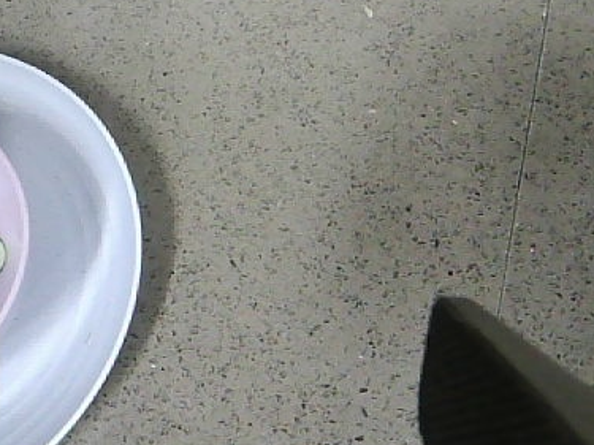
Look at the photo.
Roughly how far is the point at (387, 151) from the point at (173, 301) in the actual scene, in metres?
0.132

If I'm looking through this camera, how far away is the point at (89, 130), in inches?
14.6

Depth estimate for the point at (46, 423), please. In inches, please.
13.0

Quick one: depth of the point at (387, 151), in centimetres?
40.3

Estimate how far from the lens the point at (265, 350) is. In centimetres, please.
36.5

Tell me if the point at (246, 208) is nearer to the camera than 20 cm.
no

